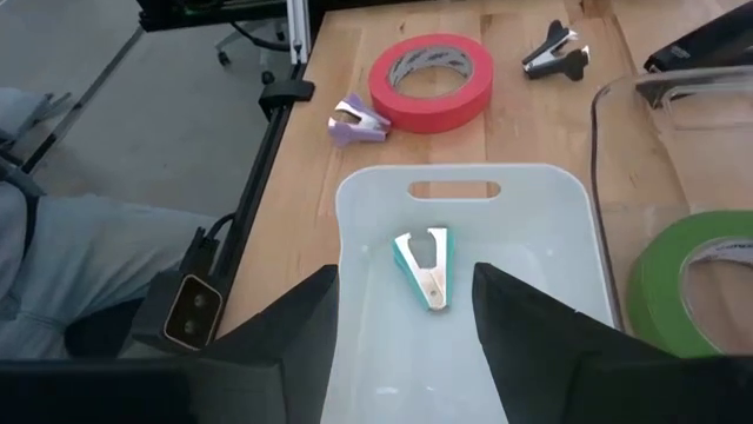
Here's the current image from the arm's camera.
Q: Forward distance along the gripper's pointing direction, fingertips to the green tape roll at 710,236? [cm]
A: ~11.4 cm
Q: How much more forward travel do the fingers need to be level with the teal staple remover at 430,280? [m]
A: ~0.126 m
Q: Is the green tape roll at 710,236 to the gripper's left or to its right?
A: right
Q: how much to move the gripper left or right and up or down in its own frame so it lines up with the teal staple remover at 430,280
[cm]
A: right 2.7 cm, down 7.4 cm
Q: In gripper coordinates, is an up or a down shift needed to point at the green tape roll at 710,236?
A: down
